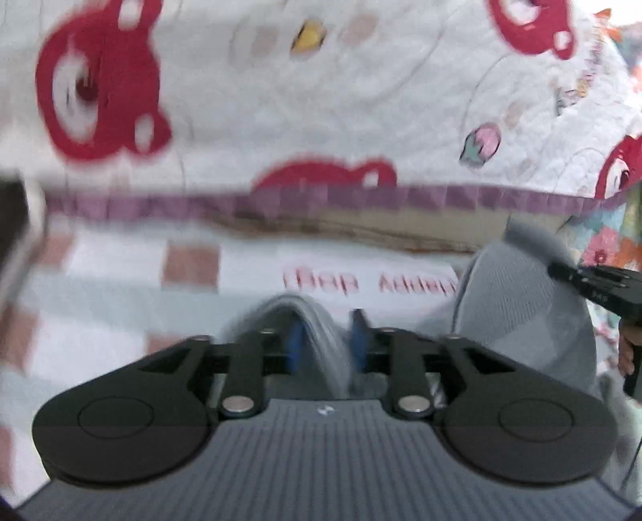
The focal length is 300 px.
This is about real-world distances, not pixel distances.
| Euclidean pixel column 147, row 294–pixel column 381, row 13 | 40 centimetres. |
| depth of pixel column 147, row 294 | 27 centimetres. |
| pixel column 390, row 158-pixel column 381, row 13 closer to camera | Pixel column 381, row 13. |
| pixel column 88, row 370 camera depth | 19 centimetres. |
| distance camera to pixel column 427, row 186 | 40 centimetres. |
